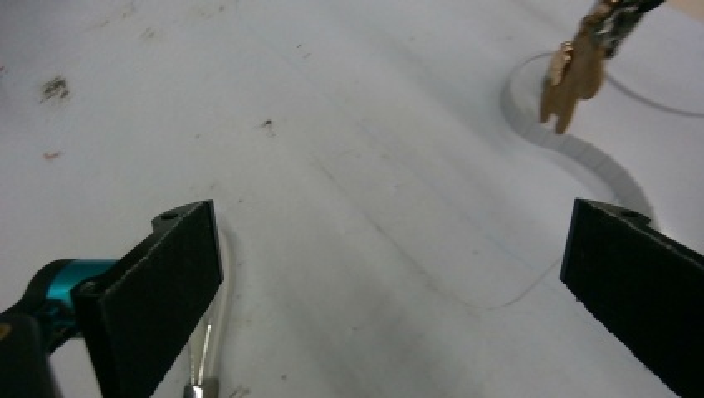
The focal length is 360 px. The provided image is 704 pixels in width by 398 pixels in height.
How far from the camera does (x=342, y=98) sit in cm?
22.3

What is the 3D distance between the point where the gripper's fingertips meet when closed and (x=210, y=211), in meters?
0.050

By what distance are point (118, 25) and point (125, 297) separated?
0.287 meters

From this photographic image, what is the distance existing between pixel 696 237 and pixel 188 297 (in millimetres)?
207

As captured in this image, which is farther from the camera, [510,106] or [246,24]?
[246,24]

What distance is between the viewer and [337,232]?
0.618 ft

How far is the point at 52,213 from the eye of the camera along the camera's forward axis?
20.6 cm

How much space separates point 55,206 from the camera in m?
0.208

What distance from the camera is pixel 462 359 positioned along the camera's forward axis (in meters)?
0.160

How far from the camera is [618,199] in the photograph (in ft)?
0.599

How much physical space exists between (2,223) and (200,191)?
0.116 meters

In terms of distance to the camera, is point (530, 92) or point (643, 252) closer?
point (643, 252)

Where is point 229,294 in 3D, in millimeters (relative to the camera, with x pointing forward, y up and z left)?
(179, -48, 61)

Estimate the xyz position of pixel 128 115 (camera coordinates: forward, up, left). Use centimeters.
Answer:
(23.1, 5.4, 14.4)

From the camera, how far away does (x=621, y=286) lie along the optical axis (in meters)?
0.075

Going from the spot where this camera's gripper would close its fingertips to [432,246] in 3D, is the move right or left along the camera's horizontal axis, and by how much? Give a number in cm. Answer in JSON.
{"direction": "right", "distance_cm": 3.2}

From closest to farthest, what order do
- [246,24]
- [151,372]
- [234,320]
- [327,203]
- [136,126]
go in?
[151,372] → [234,320] → [327,203] → [136,126] → [246,24]

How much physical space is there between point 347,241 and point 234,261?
0.059 m

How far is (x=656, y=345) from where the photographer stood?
0.223ft

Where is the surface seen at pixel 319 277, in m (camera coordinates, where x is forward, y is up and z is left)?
(0.180, -0.040, 0.016)

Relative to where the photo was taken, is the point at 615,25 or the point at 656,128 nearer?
the point at 615,25

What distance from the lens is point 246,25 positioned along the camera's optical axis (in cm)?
25.6

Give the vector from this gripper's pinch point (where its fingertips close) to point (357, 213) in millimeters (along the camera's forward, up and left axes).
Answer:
(80, -1, 6)

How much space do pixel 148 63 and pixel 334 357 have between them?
0.229 m

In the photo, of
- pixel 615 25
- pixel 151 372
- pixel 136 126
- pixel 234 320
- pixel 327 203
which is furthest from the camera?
pixel 136 126

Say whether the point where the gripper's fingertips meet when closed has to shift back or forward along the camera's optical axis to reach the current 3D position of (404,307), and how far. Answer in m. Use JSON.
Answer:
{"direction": "forward", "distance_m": 0.059}

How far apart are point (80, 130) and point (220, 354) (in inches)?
6.81
